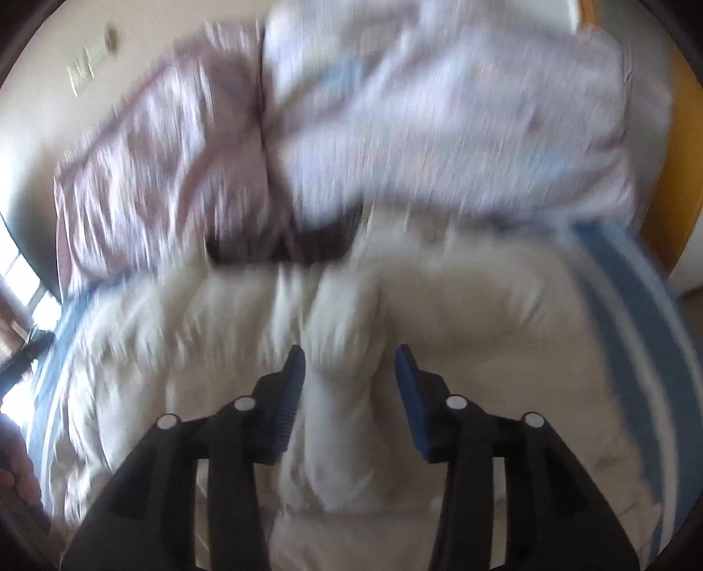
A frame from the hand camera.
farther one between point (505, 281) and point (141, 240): Point (141, 240).
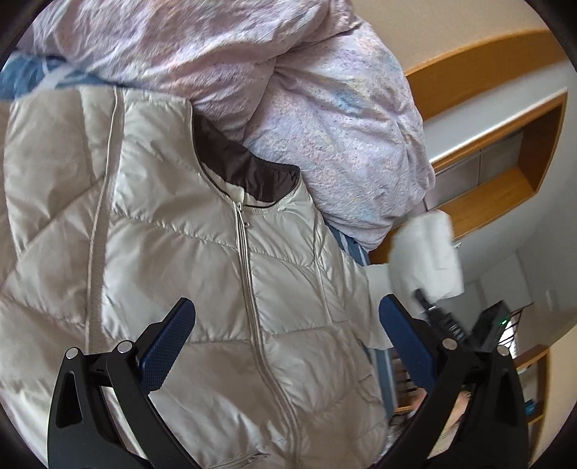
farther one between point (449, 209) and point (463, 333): Point (449, 209).
